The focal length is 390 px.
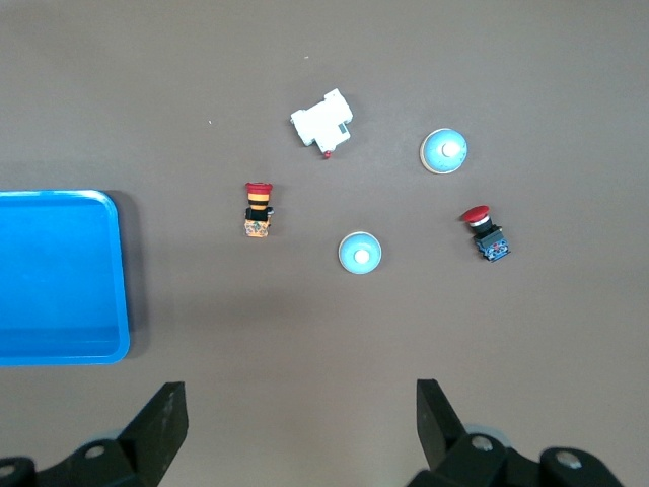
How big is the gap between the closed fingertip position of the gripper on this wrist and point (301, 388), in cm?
49.6

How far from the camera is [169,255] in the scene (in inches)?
23.52

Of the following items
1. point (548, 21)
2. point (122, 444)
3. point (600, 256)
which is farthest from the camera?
point (600, 256)

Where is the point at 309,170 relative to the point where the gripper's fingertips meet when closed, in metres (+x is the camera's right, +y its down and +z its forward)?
(-0.014, -0.169, 0.415)

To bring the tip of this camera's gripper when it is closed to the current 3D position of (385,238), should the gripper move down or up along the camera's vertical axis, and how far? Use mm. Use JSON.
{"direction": "up", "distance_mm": 69}

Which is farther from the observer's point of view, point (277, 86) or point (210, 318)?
point (210, 318)

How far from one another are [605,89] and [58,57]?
78.6 cm

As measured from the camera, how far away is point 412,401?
2.070 ft

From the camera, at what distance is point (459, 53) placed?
55.3 cm

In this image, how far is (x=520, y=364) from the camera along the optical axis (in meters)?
0.620

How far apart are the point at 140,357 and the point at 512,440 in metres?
0.620

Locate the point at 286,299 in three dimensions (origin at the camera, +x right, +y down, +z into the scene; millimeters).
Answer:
(-62, 84, 607)

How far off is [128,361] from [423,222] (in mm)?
513

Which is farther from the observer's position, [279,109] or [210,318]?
[210,318]

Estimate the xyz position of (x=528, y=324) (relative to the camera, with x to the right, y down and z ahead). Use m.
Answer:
(0.316, 0.124, 0.610)

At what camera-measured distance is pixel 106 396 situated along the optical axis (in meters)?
0.632

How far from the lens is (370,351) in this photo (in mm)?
619

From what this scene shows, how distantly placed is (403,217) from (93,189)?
46.5 cm

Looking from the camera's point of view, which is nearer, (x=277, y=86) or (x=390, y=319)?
(x=277, y=86)

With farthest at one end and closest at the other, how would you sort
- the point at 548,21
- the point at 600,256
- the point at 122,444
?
the point at 600,256 → the point at 548,21 → the point at 122,444

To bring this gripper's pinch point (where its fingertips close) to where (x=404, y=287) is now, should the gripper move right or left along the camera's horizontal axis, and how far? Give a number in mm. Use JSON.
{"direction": "right", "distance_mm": 129}

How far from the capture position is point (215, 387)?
62.9 centimetres

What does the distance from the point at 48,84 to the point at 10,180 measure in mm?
153

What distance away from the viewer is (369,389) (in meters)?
0.628

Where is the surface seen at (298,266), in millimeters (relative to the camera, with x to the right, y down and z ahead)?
(-43, 32, 600)

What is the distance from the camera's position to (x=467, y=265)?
59.8cm

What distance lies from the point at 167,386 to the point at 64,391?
2.095 ft
